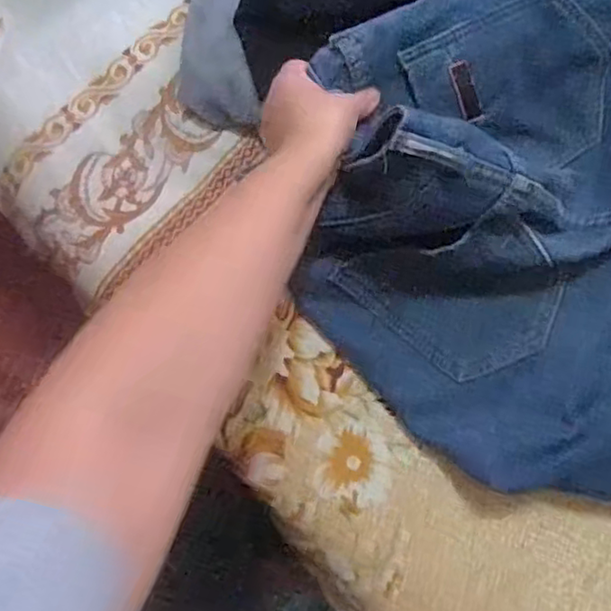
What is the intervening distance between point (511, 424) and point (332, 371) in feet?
0.47

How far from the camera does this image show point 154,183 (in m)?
0.56

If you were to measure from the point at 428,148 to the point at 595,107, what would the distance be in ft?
0.71

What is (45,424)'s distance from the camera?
0.968 ft

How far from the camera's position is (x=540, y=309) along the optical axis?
1.657ft

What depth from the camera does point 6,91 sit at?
59.8cm

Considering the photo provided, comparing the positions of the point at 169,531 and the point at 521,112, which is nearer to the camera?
the point at 169,531

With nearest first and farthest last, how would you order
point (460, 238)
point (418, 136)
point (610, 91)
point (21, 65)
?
1. point (418, 136)
2. point (460, 238)
3. point (610, 91)
4. point (21, 65)

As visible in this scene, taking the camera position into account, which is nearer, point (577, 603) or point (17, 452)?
point (17, 452)

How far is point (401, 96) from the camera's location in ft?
1.61

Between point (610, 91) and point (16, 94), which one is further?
point (16, 94)

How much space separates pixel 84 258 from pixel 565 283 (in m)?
0.40

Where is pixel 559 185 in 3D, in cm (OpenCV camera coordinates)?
(20.7, -9.7, 49.8)

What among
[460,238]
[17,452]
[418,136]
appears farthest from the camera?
[460,238]

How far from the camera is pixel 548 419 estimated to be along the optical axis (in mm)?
488

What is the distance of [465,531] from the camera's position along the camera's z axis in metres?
0.49

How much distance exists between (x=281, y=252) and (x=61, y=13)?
0.38 meters

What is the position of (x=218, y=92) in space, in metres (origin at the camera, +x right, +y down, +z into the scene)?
(-0.074, -0.183, 0.545)

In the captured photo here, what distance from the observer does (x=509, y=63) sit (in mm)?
479

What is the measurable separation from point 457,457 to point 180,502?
0.24 metres

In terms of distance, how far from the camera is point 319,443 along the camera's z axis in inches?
20.23

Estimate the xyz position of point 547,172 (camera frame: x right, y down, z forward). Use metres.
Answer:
(0.198, -0.108, 0.499)

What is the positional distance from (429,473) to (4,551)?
0.33 meters
